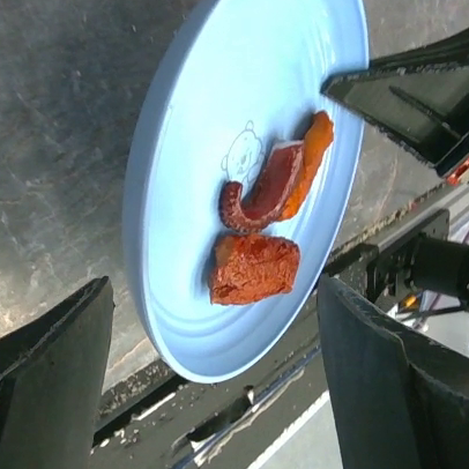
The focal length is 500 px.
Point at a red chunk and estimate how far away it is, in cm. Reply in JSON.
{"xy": [255, 269], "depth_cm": 24.4}
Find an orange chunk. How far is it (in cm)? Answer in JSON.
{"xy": [311, 151], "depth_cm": 27.2}
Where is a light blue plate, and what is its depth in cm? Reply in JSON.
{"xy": [232, 82], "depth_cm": 21.2}
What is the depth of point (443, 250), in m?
0.546
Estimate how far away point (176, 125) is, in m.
0.187
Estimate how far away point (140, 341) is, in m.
0.313
